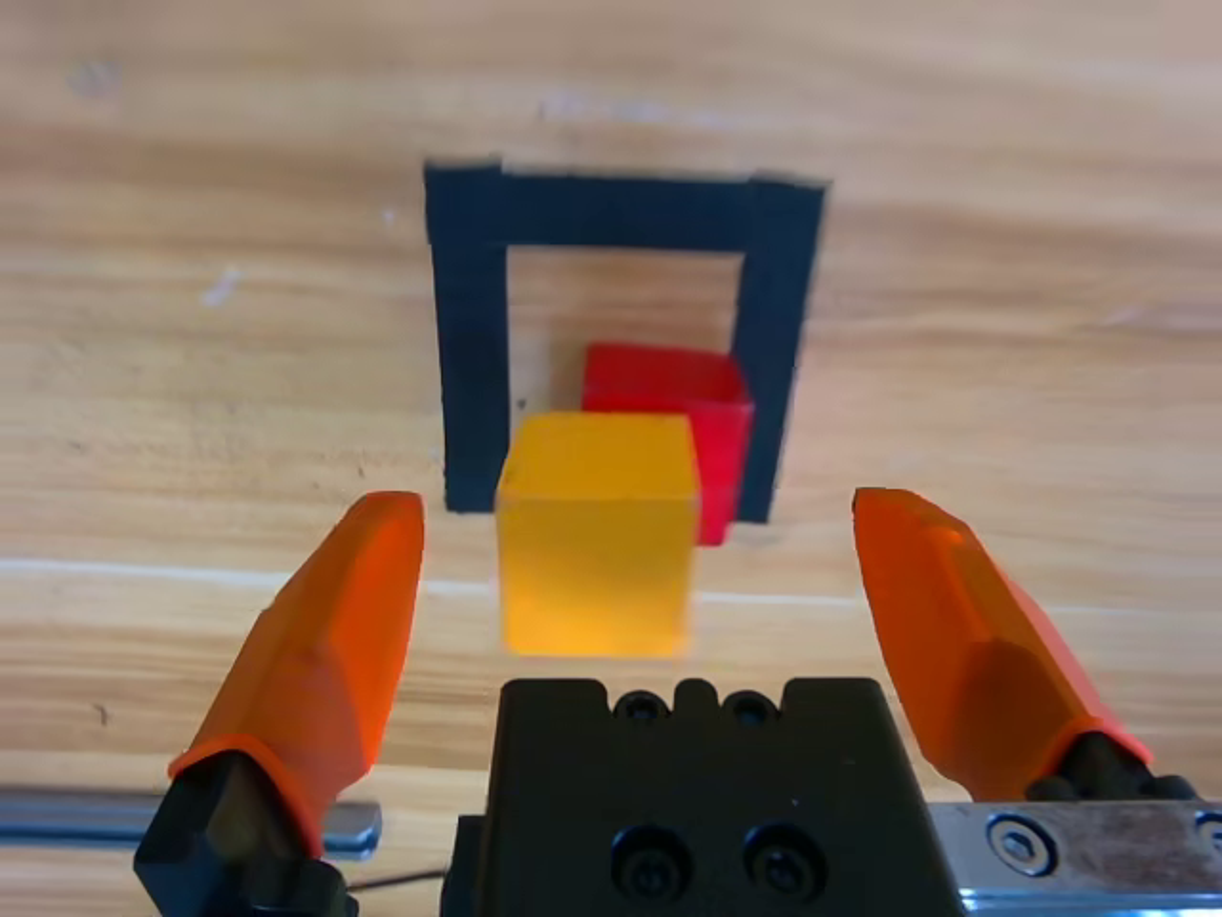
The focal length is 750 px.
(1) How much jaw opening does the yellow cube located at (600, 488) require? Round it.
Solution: Around 0.04 metres, I'd say.
